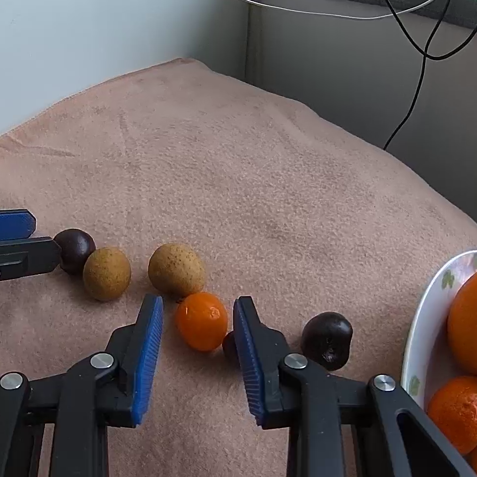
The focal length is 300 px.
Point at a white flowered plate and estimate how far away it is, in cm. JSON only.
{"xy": [430, 366], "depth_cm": 10.3}
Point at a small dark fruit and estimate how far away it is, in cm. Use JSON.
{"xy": [327, 337], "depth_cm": 11.5}
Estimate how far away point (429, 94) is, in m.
0.25
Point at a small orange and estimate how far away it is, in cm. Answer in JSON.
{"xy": [202, 317], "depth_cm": 12.9}
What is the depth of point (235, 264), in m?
0.17
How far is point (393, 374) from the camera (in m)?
0.12
